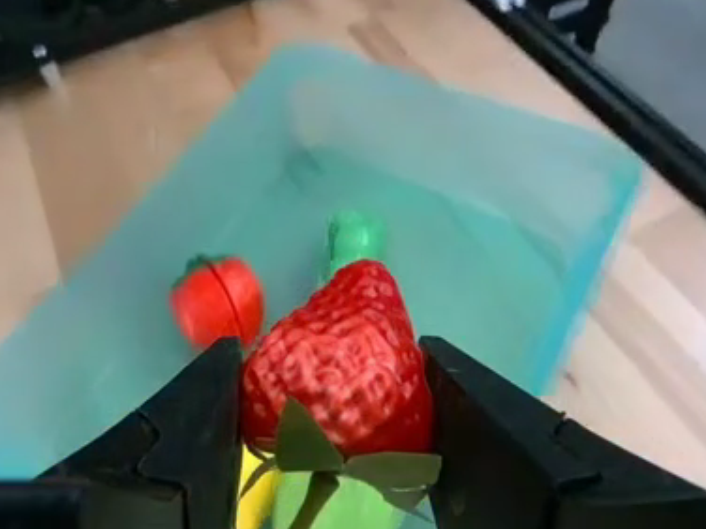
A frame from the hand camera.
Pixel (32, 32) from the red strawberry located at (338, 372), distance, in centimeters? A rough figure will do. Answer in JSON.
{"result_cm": 41}
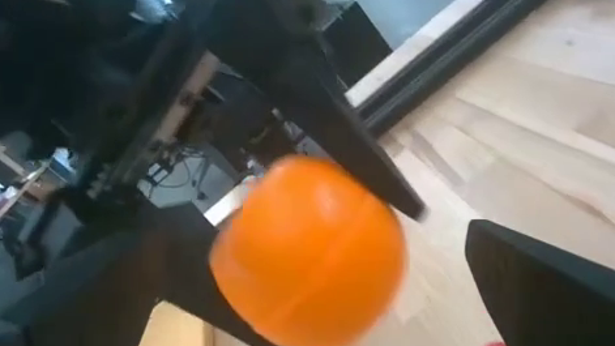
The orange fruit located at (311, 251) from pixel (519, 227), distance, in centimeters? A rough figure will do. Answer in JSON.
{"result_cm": 24}
